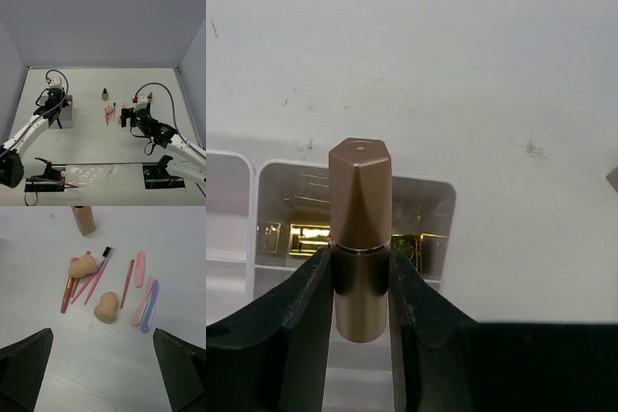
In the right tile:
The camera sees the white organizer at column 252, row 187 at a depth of 16.9 cm.
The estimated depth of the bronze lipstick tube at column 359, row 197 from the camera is 11.7 cm.
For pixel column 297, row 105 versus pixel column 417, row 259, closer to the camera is pixel column 417, row 259.
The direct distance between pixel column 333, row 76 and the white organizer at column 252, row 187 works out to 18.7 cm.
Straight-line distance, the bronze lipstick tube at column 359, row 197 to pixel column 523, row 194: 24.5 cm.
